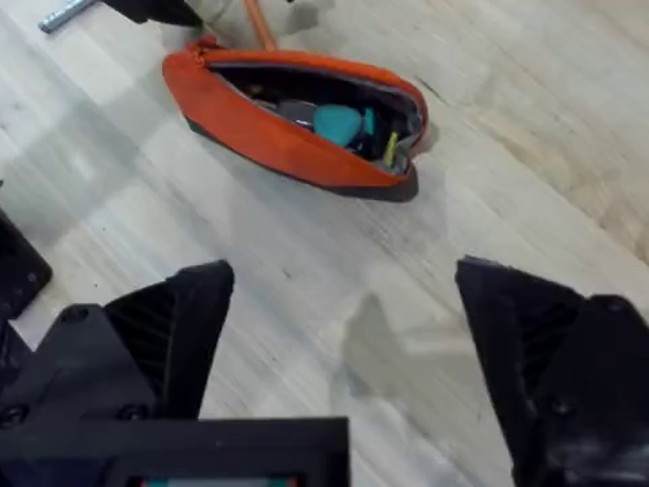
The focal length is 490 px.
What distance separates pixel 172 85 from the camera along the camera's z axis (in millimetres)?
435

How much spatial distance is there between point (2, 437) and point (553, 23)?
1.537ft

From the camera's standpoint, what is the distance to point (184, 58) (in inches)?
15.72

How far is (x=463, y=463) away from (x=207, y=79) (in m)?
0.373

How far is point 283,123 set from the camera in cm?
36.9

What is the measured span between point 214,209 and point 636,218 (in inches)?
14.42

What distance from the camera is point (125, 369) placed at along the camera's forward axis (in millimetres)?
123

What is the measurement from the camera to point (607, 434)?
100 mm

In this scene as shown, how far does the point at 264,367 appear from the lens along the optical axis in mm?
451

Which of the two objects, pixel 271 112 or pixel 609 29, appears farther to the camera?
pixel 609 29

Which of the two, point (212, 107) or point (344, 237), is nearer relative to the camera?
point (212, 107)

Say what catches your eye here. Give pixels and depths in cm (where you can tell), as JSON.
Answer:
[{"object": "pale wooden worktop", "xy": [606, 149], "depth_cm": 39.9}, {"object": "orange bag", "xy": [295, 129], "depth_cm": 36.9}, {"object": "silver-grey pen", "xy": [65, 16]}, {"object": "orange pen", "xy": [256, 22], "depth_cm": 47.4}]

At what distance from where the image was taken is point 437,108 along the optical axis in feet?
1.423

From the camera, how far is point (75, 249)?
506 millimetres

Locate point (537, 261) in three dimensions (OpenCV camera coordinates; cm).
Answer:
(17.6, 1.5, 40.4)

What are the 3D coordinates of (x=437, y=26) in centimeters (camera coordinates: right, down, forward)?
(10.2, -19.6, 44.0)

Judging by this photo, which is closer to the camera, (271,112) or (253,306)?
(271,112)

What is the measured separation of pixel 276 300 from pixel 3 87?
0.386 meters
